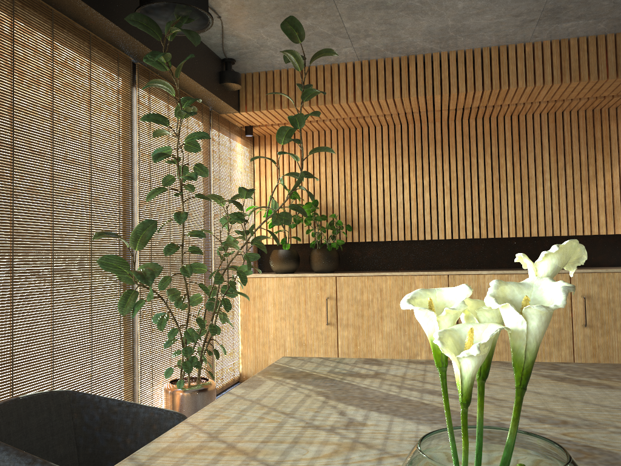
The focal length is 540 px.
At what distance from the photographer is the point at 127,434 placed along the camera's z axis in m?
2.21

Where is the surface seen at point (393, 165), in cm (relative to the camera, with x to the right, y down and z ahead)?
(102, -82, 662)

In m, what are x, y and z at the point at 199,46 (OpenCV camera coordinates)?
(-1.03, -1.72, 4.96)

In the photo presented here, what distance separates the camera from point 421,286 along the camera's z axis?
589cm

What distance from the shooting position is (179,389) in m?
4.35

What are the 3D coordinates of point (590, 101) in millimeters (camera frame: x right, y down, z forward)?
(3014, -1411, 5778)

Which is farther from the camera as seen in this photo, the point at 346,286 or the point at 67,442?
the point at 346,286

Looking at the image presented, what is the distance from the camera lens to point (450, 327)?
32.0 inches

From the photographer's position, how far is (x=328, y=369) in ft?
8.31

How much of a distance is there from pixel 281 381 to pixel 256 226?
479 cm

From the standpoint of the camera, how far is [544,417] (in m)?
1.71

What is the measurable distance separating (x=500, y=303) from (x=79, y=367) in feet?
11.1

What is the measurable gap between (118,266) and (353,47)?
10.1 ft

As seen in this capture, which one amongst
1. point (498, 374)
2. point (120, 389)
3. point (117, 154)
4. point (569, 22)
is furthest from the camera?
point (569, 22)

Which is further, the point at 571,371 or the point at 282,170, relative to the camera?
the point at 282,170

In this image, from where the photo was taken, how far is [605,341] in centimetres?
544

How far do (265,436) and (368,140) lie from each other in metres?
5.48

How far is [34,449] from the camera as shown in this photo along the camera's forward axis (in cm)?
207

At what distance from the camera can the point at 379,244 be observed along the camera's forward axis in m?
6.82

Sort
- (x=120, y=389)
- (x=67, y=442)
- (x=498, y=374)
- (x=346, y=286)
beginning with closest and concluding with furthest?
(x=67, y=442) → (x=498, y=374) → (x=120, y=389) → (x=346, y=286)

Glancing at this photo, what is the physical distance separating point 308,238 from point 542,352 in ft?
9.79

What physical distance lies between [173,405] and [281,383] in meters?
2.41

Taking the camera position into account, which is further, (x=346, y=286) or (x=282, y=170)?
(x=282, y=170)
